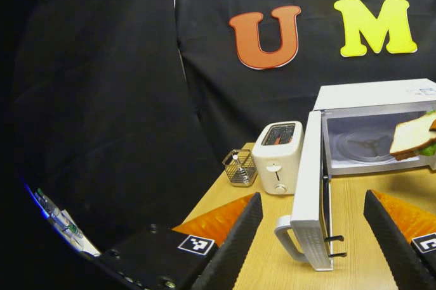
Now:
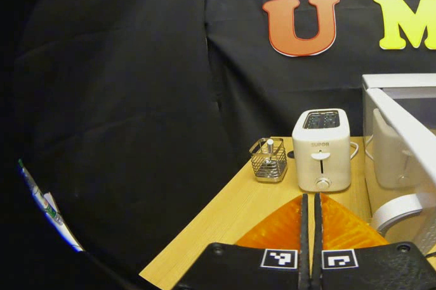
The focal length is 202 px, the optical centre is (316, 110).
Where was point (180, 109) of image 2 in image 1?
[165, 124]
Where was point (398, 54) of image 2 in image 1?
[359, 60]
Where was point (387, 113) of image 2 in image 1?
[306, 146]
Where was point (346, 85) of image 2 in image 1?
[310, 93]
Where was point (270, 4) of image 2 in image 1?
[235, 20]
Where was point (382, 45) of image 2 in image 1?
[343, 53]
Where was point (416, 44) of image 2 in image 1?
[377, 49]
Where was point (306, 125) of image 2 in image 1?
[266, 138]
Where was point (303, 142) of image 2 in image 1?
[259, 157]
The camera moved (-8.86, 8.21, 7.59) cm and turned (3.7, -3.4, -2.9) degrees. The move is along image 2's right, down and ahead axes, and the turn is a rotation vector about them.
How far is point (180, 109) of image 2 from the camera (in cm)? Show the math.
In image 1: (165, 124)
Lens distortion: too large to triangulate
Estimated depth ≈ 61.3 cm
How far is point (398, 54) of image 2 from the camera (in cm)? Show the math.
In image 1: (359, 60)
Lens distortion: too large to triangulate
Estimated depth ≈ 73.7 cm
